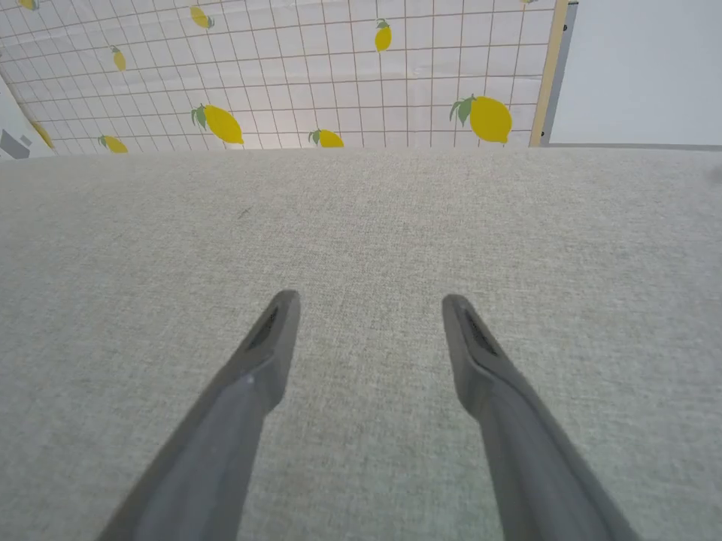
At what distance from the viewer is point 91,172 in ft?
1.033

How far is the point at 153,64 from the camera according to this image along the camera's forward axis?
79.2cm

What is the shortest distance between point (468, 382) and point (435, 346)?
0.176 ft

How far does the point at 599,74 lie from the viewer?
30.89 inches

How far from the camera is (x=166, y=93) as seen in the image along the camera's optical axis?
834mm

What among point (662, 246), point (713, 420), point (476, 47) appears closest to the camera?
point (713, 420)

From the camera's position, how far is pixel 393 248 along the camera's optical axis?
186 mm

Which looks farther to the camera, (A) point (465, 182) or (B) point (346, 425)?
(A) point (465, 182)

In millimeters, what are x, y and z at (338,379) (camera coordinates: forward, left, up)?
(131, 8, -39)

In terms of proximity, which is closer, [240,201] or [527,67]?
[240,201]

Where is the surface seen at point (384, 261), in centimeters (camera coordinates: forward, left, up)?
(17.9, -1.2, 0.4)

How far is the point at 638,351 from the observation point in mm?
129

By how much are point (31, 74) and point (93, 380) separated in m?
1.139

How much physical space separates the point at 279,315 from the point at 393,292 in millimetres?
76

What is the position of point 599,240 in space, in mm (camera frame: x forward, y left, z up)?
(177, -114, 14)

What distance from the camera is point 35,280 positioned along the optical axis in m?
0.193

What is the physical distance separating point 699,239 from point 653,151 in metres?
0.116

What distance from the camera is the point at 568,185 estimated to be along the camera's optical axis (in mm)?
223

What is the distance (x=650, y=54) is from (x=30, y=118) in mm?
1502

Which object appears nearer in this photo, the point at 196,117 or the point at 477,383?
the point at 477,383

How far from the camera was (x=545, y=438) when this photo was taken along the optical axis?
0.215 feet

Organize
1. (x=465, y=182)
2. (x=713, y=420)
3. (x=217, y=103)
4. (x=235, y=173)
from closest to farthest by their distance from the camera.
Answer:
(x=713, y=420) → (x=465, y=182) → (x=235, y=173) → (x=217, y=103)

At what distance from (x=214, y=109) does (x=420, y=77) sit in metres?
0.466
